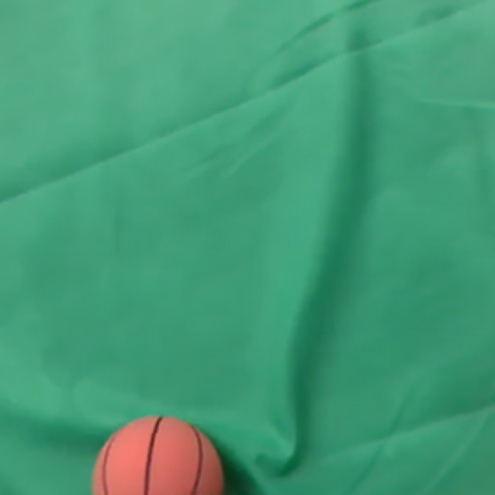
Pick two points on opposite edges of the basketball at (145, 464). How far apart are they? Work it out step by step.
True size ≈ 5.6 cm
Edge pixels: (93, 475), (215, 451)
Size in pixels = √((215 − 93)² + (475 − 451)²) = 124 px
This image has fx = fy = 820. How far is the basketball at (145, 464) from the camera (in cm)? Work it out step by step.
Distance from the camera = focal length × true size ÷ size in pixels = 820 × 5.6 ÷ 124 = 37.0 cm
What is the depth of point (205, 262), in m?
0.41
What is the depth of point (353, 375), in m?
0.40
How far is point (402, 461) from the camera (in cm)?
39.3
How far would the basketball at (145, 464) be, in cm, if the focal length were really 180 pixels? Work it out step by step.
Distance from the camera = focal length × true size ÷ size in pixels = 180 × 5.6 ÷ 124 = 8.1 cm
